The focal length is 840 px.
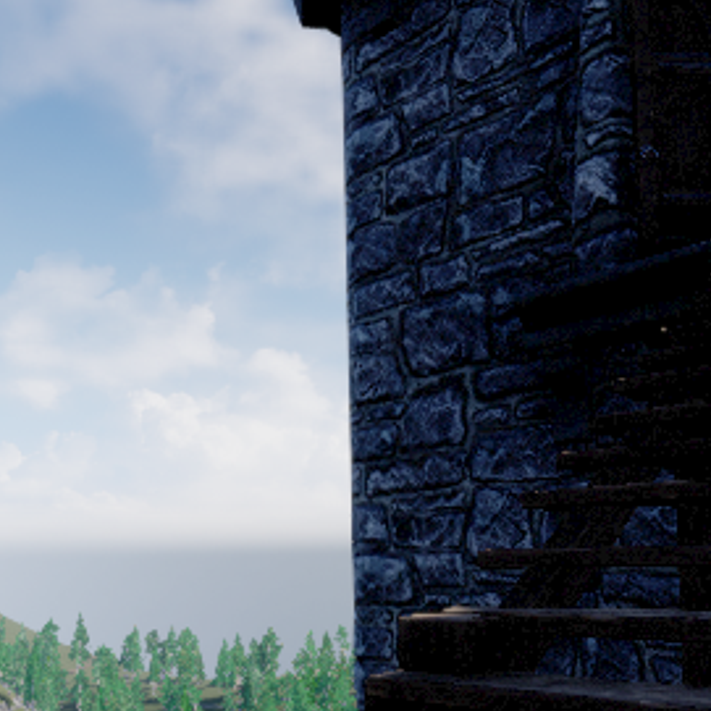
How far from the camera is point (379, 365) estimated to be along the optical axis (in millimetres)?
9694

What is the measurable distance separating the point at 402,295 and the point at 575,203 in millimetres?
2148

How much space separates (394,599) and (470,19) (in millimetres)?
6093

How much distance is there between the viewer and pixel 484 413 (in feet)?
28.4

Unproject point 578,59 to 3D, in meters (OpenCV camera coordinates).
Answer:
(1.98, -2.60, 8.72)

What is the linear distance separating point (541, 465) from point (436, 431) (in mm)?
1283

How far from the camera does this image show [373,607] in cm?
913

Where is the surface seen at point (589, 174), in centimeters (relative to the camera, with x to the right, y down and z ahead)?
(200, -149, 818)

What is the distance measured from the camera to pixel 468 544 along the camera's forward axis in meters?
8.48

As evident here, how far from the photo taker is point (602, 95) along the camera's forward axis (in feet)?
27.1

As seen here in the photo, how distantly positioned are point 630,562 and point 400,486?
260 inches

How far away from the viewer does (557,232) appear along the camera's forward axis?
8.51 metres

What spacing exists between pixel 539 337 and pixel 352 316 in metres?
2.82

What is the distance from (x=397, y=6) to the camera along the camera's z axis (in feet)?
34.0

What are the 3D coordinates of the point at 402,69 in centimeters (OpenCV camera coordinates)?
(44, -303, 1021)

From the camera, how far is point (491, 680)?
7.35ft

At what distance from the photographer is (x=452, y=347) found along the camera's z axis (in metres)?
9.07
